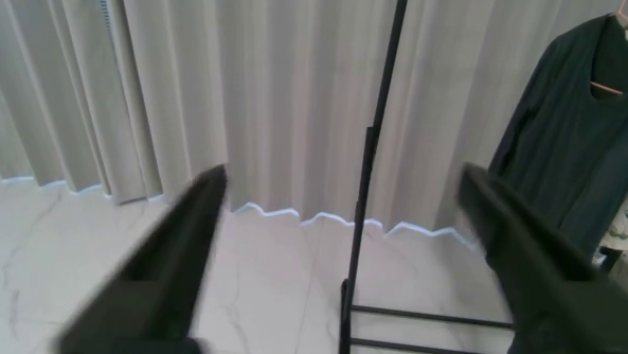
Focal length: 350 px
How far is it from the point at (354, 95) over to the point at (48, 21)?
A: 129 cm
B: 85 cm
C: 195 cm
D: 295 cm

A: 129 cm

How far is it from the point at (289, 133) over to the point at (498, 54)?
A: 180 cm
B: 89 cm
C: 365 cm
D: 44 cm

B: 89 cm

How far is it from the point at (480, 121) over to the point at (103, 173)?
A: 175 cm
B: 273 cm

A: 175 cm

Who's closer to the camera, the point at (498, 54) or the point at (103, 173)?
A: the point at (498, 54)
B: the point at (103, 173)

A: the point at (498, 54)

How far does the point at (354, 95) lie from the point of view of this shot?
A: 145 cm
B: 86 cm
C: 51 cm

A: 145 cm

